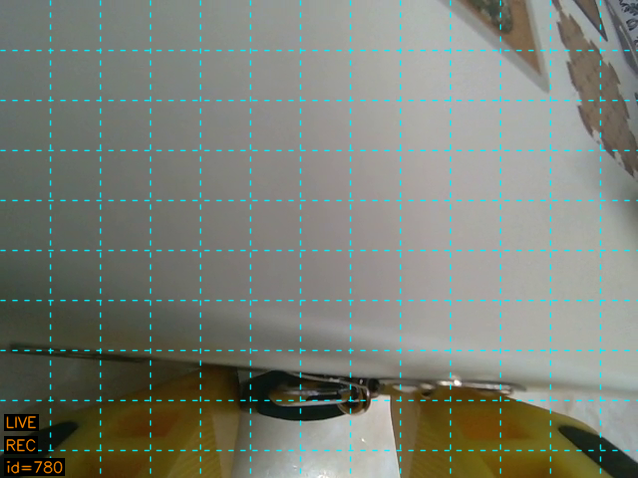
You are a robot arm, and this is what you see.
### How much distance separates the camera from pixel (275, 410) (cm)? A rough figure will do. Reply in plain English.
The depth is 9 centimeters.

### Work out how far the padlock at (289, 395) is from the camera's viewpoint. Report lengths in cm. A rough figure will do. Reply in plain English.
Estimated at 9 centimeters.

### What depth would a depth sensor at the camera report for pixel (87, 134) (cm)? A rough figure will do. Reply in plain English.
Roughly 4 centimeters.

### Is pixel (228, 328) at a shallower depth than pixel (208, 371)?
yes

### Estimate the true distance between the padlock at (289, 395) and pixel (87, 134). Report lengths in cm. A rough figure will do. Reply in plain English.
I get 7 centimeters.

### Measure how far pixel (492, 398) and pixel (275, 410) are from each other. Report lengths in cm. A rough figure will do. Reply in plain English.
Around 5 centimeters.

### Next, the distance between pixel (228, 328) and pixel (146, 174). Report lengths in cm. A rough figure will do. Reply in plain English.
The distance is about 2 centimeters.

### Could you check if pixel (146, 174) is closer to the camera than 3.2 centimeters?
no

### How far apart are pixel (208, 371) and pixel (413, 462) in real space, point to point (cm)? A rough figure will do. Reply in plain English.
Approximately 5 centimeters.

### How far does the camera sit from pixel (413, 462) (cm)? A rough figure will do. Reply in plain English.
Roughly 7 centimeters from the viewpoint.

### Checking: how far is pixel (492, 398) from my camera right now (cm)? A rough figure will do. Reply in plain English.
It's about 7 centimeters away.

